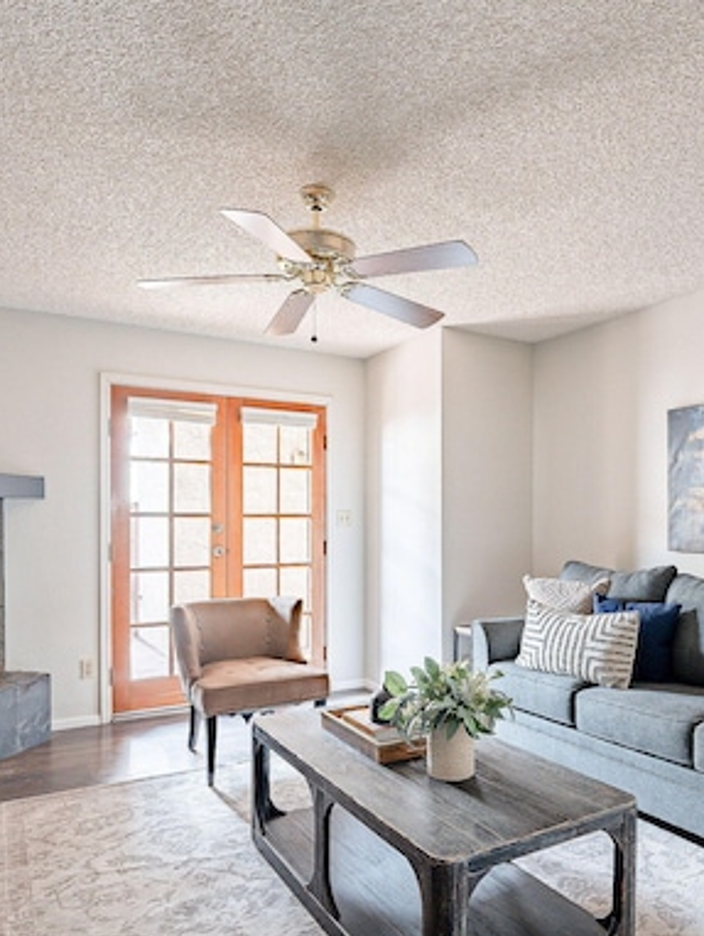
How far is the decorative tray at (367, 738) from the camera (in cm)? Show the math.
Opposite edges: (326, 708), (417, 760)
Actual span ≈ 36.1 cm
Span in pixels = sqrt((417 - 326)^2 + (760 - 708)^2) = 105 px
Focal length ≈ 680 px
Distance = focal length * actual span / span in pixels = 680 * 36.1 / 105 = 233.8 cm
